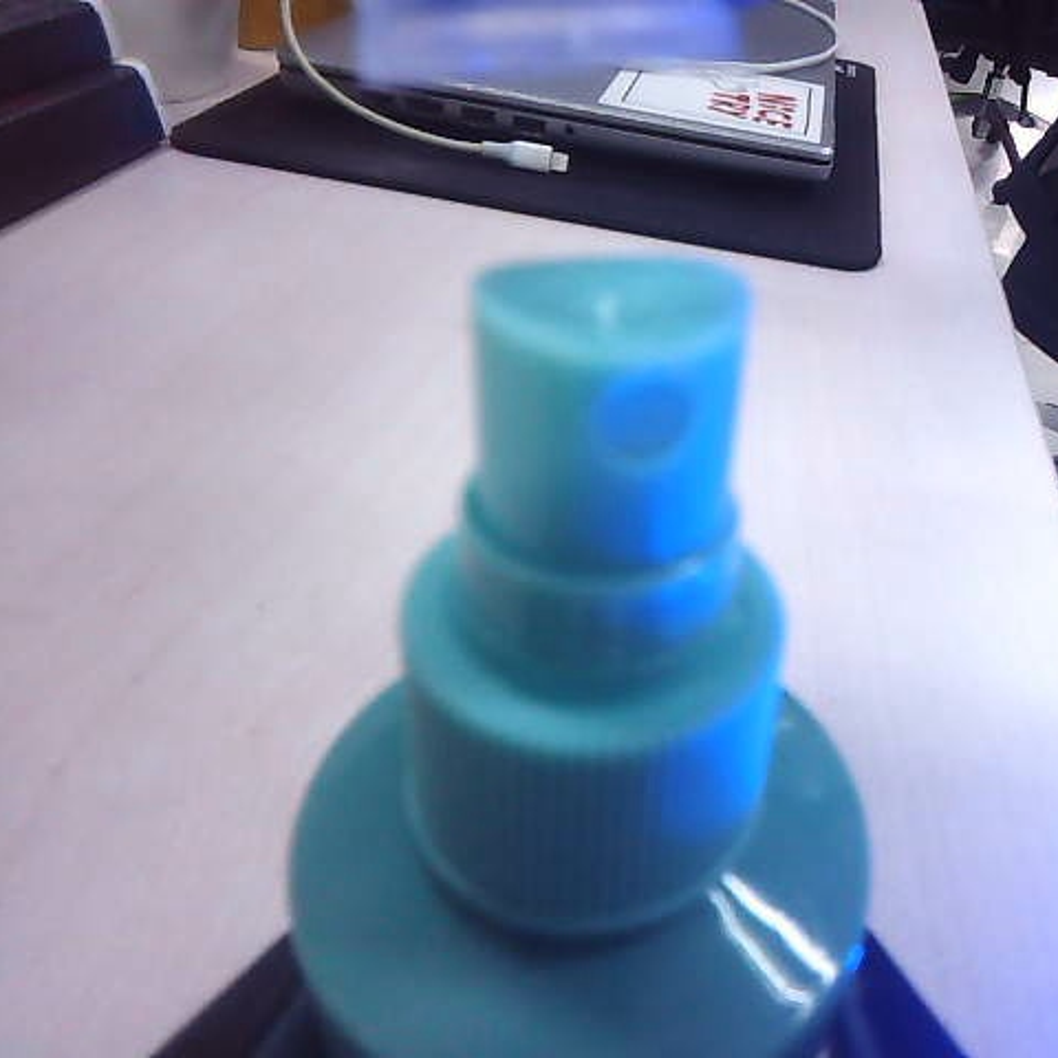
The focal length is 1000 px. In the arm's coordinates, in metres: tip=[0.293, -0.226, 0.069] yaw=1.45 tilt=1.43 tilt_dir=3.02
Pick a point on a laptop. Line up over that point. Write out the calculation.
Laptop: pixel (752, 122)
Where the gripper would land: (582, 932)
Error right in the image ≈ 0.032 m
Error up in the image ≈ 0.350 m
Image right, in the arm's axes = (cos(yaw), sin(yaw)) = (cos(1.45), sin(1.45)) = (0.121, 0.993)
Image up, in the arm's axes = (-sin(yaw), cos(yaw)) = (-0.993, 0.121)
Move = error right × image right + error up × image up = 0.032 × (0.121, 0.993) + 0.350 × (-0.993, 0.121) = (-0.344, 0.074) m
Target = tip + move = (0.293, -0.226) + (-0.344, 0.074) = (-0.051, -0.152) m
Distance to move = √((-0.344)² + 0.074²) = 0.352 m
Lined up to begin with (within 0.02 m)? 0.352 ≥ 0.02, so no
